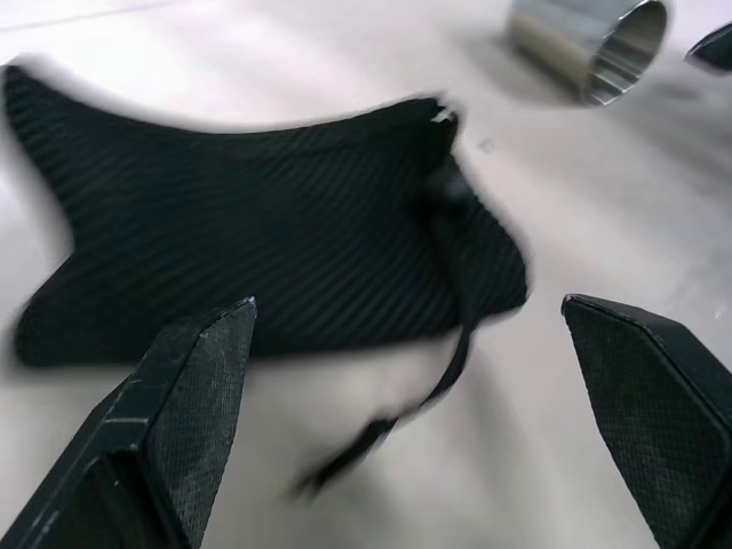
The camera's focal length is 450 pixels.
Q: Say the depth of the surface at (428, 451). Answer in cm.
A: 12.1 cm
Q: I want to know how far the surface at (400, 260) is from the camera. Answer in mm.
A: 157 mm
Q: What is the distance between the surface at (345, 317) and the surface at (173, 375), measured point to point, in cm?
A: 7.7 cm
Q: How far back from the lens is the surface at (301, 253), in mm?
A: 149 mm
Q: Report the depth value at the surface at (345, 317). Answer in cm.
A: 13.9 cm
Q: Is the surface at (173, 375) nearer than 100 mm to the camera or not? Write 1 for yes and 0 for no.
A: 1
